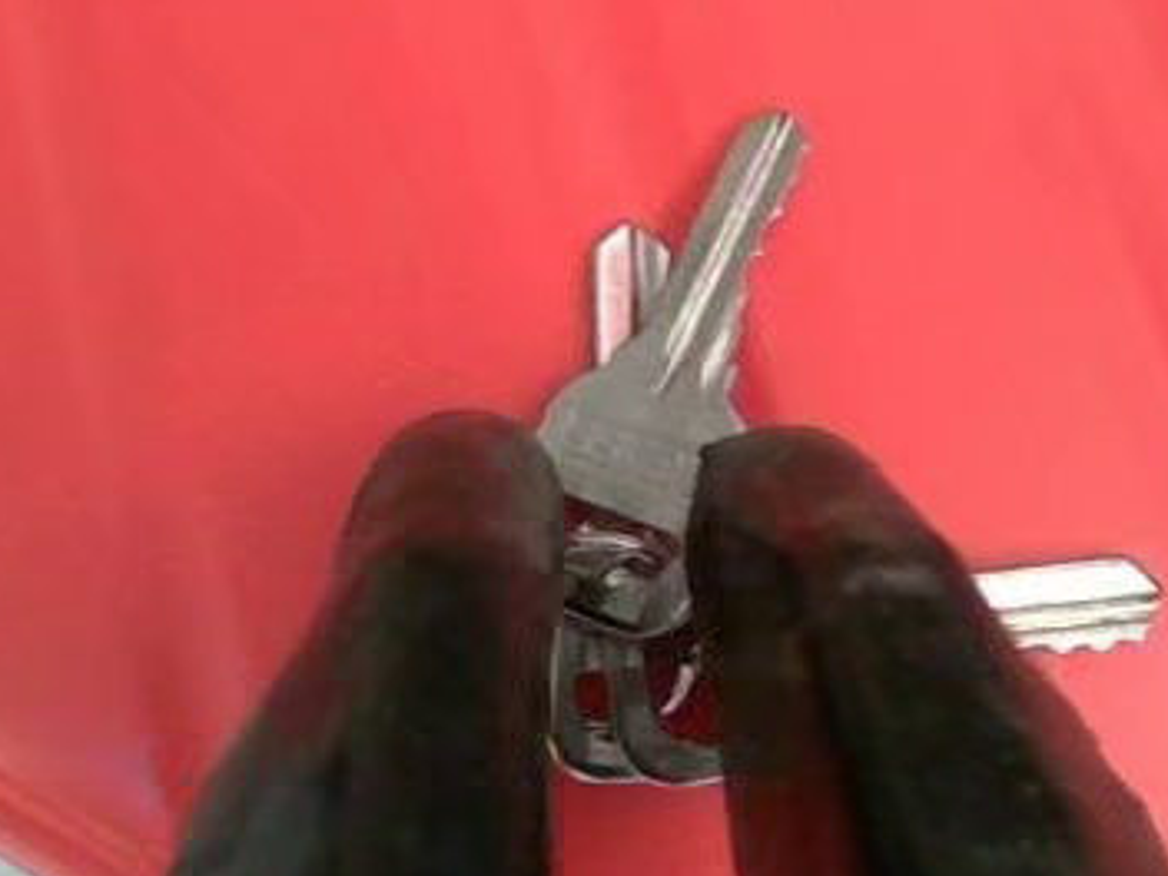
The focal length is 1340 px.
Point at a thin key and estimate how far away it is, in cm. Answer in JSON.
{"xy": [625, 433], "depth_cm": 12.4}
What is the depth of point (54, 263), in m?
0.12
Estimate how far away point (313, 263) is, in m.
0.12
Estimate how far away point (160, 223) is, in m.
0.12
